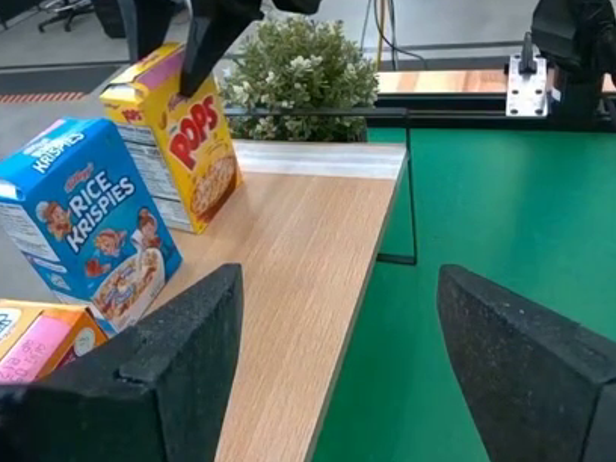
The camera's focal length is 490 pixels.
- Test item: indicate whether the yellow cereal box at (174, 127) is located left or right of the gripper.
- Hmm, left.
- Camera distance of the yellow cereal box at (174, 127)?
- Somewhere near 33.9 centimeters.
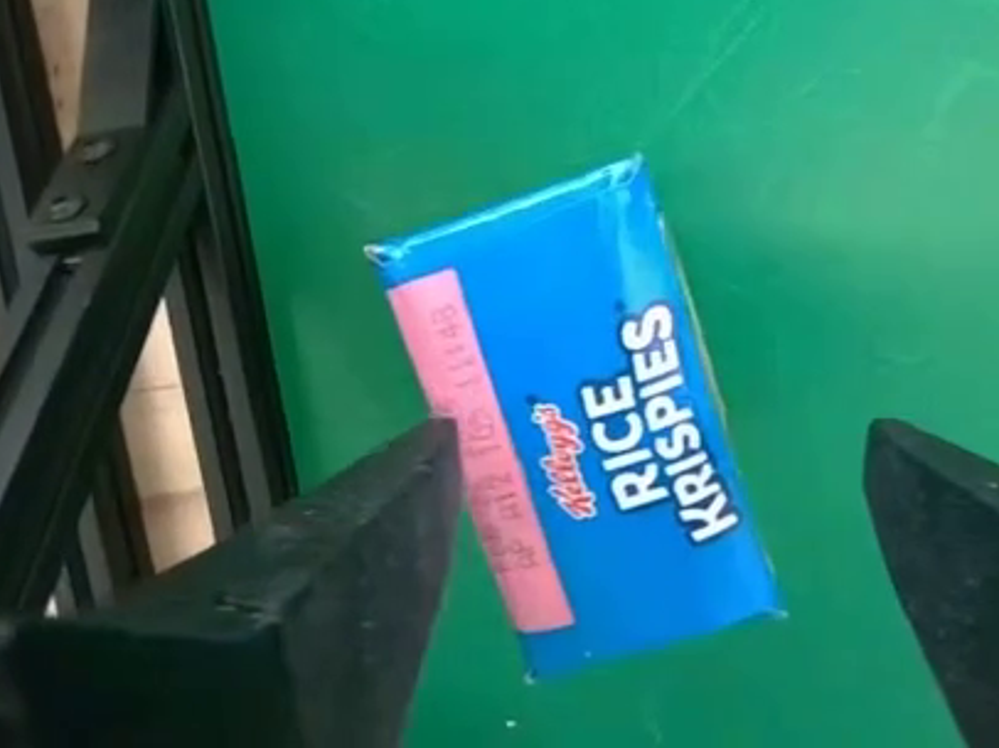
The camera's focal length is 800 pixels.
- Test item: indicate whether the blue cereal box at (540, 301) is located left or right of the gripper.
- Hmm, left.
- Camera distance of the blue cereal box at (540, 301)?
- Somewhere near 11.2 centimeters.
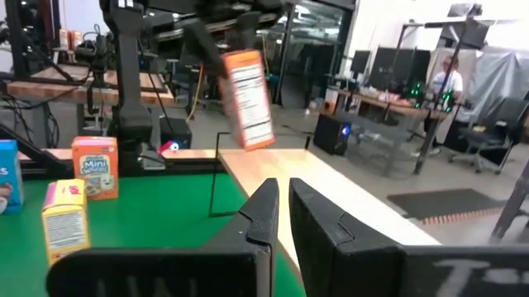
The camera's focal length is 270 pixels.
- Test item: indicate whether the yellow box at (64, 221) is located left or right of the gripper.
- Hmm, left.
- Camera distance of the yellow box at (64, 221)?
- Somewhere near 31.9 centimeters.
